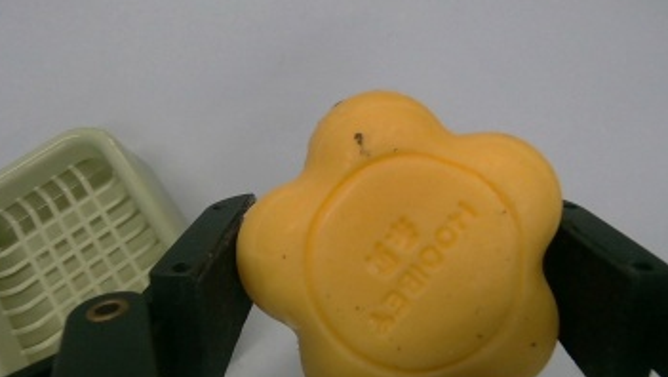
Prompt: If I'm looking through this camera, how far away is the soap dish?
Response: 18.9 cm

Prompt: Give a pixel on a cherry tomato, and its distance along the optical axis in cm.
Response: The camera can't see the cherry tomato from here.

